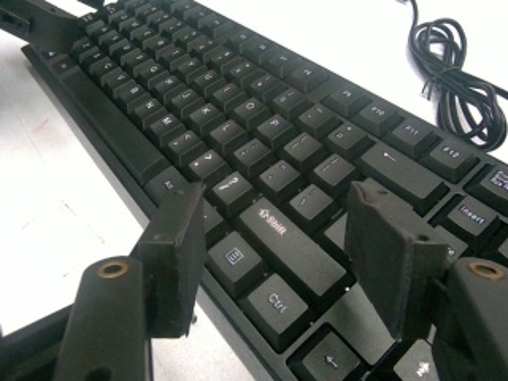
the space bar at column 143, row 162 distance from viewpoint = 17 cm
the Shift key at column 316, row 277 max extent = 5 cm
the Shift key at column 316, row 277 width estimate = 2 cm
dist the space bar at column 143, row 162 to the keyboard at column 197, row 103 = 5 cm
